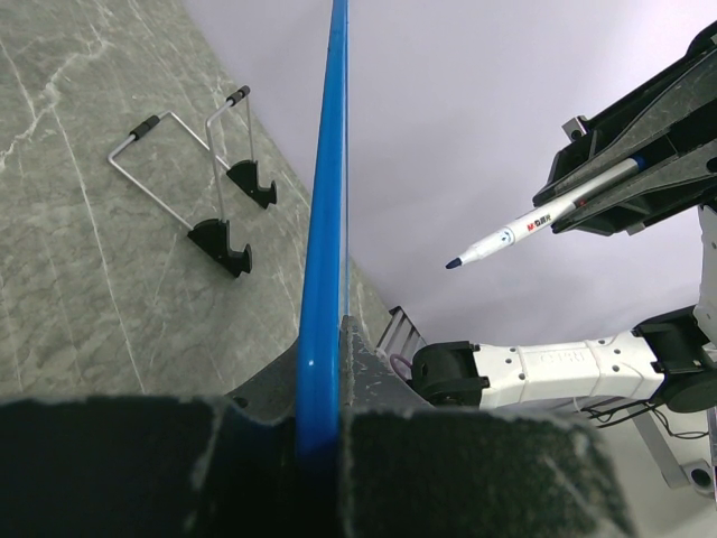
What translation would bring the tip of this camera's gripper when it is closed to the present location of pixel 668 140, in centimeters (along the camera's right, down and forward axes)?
(16.9, -8.6, 7.8)

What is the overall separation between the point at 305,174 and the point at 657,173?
619mm

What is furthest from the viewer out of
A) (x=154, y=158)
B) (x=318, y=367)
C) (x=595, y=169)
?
(x=154, y=158)

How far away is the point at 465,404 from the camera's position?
0.47 meters

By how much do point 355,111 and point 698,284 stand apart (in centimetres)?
61.0

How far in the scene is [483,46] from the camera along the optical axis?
655mm

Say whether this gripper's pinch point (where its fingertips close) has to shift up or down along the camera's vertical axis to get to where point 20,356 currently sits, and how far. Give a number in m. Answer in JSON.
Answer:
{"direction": "down", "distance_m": 0.036}

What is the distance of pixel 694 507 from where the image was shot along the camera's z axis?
0.84m

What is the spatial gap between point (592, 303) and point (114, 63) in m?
0.77

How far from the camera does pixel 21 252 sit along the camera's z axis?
306mm

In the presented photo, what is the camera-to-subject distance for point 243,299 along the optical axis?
1.560 feet

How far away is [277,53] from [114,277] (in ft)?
1.77

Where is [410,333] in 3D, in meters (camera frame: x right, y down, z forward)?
(0.098, 0.113, 0.804)

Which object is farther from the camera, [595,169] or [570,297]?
[570,297]

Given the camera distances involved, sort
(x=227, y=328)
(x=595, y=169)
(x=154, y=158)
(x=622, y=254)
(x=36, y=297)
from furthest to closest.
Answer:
(x=622, y=254) → (x=154, y=158) → (x=227, y=328) → (x=36, y=297) → (x=595, y=169)

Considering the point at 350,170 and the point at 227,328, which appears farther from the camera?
the point at 350,170

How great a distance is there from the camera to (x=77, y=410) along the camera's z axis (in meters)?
0.03

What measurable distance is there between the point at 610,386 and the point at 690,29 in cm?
49.8

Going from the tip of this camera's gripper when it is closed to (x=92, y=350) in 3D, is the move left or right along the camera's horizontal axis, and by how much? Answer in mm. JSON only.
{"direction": "left", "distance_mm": 185}

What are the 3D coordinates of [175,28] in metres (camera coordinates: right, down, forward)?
(-0.278, -0.372, 0.664)

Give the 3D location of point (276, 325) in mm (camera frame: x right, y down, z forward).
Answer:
(-92, 61, 499)

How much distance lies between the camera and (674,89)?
20.9 centimetres

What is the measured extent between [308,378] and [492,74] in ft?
2.32

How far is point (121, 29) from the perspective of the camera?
54.4 centimetres

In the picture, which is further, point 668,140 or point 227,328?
point 227,328

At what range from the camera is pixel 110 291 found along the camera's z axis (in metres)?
0.35

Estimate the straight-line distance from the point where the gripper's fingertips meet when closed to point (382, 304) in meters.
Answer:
0.63
